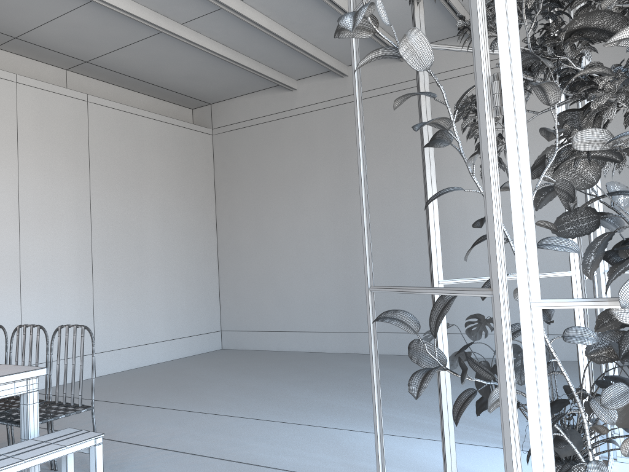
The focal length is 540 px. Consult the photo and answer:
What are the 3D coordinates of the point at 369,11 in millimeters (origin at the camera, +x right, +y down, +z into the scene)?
(152, -620, 1508)

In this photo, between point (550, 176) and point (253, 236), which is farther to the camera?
point (253, 236)

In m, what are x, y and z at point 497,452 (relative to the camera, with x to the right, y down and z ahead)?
(1.20, 1.41, 3.55)

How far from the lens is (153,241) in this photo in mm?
8340

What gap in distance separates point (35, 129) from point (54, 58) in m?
1.21

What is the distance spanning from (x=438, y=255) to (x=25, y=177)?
595 centimetres

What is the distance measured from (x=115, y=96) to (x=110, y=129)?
962 mm

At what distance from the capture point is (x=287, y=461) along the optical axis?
361 centimetres

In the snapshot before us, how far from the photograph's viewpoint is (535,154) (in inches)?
269

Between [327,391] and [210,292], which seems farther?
[210,292]

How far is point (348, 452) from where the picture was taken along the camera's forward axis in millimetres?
3715

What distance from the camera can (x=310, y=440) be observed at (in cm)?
402

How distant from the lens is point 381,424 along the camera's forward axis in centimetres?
205

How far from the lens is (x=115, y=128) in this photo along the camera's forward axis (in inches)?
311

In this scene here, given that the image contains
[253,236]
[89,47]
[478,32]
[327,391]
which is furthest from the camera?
[253,236]

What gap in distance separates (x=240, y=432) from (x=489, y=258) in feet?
11.4

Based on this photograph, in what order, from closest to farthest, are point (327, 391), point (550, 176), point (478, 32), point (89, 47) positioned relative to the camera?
point (478, 32), point (550, 176), point (327, 391), point (89, 47)

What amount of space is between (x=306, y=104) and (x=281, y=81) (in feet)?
1.83

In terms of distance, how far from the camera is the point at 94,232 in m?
7.46

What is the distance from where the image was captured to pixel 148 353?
8082 mm

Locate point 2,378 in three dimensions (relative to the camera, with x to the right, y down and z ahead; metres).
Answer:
(-1.62, 0.74, 2.83)

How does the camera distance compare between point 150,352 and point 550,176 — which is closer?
point 550,176

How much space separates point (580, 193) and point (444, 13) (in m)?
2.75
